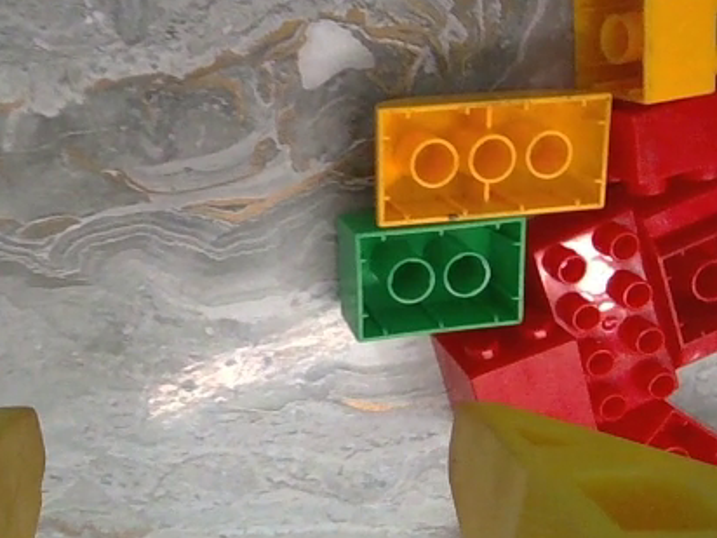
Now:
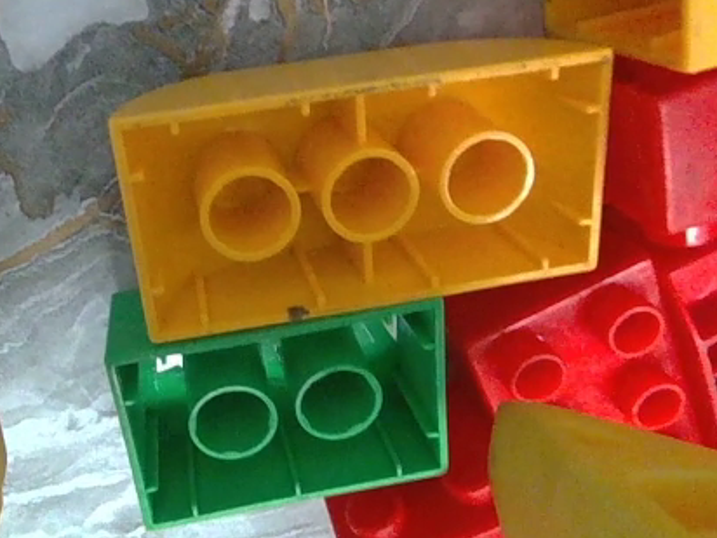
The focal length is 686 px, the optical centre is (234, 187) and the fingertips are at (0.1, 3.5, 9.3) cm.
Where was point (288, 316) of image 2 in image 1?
[448, 218]
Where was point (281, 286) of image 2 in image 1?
[443, 203]
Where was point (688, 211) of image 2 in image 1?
[648, 174]
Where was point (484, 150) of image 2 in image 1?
[548, 140]
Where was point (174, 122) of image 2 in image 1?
[408, 112]
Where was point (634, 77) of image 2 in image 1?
[621, 107]
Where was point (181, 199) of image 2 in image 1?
[402, 152]
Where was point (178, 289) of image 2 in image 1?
[392, 201]
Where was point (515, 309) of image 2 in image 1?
[560, 232]
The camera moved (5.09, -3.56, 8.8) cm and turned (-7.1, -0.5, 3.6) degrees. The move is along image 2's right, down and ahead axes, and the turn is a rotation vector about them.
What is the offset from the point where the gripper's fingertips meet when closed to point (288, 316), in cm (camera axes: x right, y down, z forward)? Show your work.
Same point in image 1: (448, 218)
Lens distortion: small
Without the rotation = (448, 218) rotated by (7.1, 0.5, -3.6) degrees = (454, 119)
Parallax in y = 119 - 316 = -197 px
Pixels from centre = 119 - 187 = -68 px
Depth = (focal length × move down - pixels from centre × move ahead) / parallax = (686 × (-3.56) - (-68) × 8.8) / (-197) = (-2442.16 - (-598.4)) / (-197) = -1843.76 / (-197) = 9.4 cm
Right of the camera = (x - centre x) × depth / focal length = (288 - 234) × 9.4 / 686 = 0.7 cm
Down from the camera = (y - centre y) × depth / focal length = (316 - 187) × 9.4 / 686 = 1.8 cm
Offset = (right, down, depth) - fingertips = (0.7, 1.8, 9.4) - (0.1, 3.5, 9.3) = (0.6, -1.7, 0.1) cm
Between the fingers? maybe
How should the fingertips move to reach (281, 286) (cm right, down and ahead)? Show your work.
Same point in image 1: (443, 203)
Lens distortion: small
Without the rotation = (443, 203) rotated by (7.1, 0.5, -3.6) degrees = (449, 104)
Parallax in y = 104 - 286 = -182 px
Pixels from centre = 104 - 187 = -83 px
Depth = (focal length × move down - pixels from centre × move ahead) / parallax = (686 × (-3.56) - (-83) × 8.8) / (-182) = (-2442.16 - (-730.4)) / (-182) = -1711.76 / (-182) = 9.4 cm
Right of the camera = (x - centre x) × depth / focal length = (281 - 234) × 9.4 / 686 = 0.6 cm
Down from the camera = (y - centre y) × depth / focal length = (286 - 187) × 9.4 / 686 = 1.4 cm
Offset = (right, down, depth) - fingertips = (0.6, 1.4, 9.4) - (0.1, 3.5, 9.3) = (0.5, -2.1, 0.1) cm
Between the fingers? no
